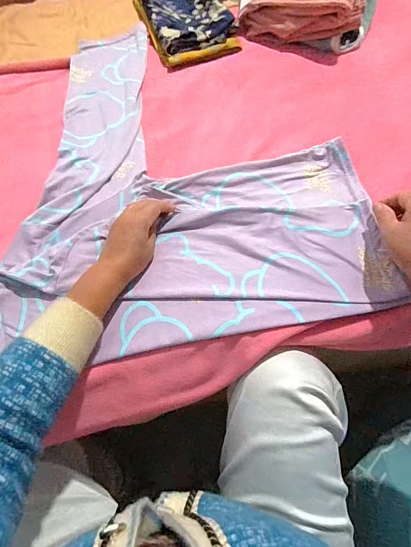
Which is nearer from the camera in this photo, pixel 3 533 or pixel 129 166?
pixel 3 533

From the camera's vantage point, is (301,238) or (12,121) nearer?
(301,238)

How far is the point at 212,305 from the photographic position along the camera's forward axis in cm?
44.5

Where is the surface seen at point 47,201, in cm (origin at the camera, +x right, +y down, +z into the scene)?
(-25.3, -11.5, 50.2)

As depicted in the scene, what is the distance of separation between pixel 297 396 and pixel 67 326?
294 millimetres

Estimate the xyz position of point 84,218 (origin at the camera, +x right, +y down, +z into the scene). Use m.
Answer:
(-0.191, -0.087, 0.500)

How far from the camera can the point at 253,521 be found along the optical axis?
0.300m

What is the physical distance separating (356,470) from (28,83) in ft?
3.294

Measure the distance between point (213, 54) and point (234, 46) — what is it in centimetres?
4.5

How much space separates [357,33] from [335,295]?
53.4cm

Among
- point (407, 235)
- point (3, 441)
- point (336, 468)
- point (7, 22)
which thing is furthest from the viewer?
point (7, 22)

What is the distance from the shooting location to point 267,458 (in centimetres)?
41.2

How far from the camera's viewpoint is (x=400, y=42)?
64.0 cm

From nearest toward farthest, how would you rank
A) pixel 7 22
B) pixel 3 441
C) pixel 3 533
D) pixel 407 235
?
pixel 3 533 < pixel 3 441 < pixel 407 235 < pixel 7 22

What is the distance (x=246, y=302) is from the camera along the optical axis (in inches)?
17.42

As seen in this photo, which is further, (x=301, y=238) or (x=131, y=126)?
(x=131, y=126)

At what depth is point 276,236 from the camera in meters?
0.486

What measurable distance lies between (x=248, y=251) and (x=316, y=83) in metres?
0.383

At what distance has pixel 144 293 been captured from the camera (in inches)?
17.71

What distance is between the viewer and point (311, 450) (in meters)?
0.415

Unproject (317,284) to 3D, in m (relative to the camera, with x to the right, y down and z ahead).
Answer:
(0.158, 0.015, 0.458)

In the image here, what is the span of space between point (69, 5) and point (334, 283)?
84.9 cm

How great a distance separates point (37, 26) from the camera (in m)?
0.697
